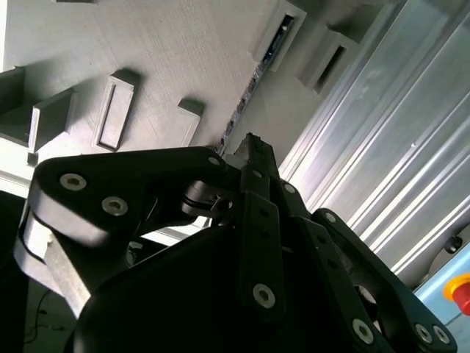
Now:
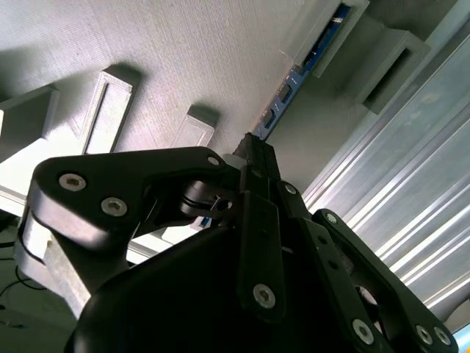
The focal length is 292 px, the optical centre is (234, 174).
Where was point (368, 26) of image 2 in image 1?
[315, 28]
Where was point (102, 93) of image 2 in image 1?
[111, 93]
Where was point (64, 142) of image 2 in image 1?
[82, 134]
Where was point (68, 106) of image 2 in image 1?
[85, 105]
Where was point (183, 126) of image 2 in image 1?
[176, 116]
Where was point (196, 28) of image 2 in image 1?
[180, 38]
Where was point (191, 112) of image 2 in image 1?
[181, 104]
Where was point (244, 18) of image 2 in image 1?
[217, 27]
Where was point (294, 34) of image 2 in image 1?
[258, 37]
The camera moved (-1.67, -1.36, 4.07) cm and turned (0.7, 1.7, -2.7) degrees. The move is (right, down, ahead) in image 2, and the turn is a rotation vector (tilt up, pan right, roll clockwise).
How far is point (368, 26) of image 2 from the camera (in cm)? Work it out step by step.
In image 1: (315, 28)
Lens distortion: small
With the camera's turn undone = (315, 28) rotated by (-0.7, -1.7, 2.7) degrees = (312, 37)
Parallax in x = 312 - 368 = -56 px
Pixels from centre = 312 - 234 = 78 px
Depth = (focal length × move right - pixels from centre × move ahead) / parallax = (292 × (-1.67) - 78 × 4.07) / (-56) = (-487.64 - 317.46) / (-56) = -805.1 / (-56) = 14.4 cm
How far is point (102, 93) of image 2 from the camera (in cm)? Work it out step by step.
In image 1: (111, 93)
Lens distortion: small
With the camera's turn undone = (111, 93) rotated by (-0.7, -1.7, 2.7) degrees = (105, 90)
Parallax in x = 105 - 102 = 3 px, too small to triangulate
Estimated depth ≈ 14.9 cm
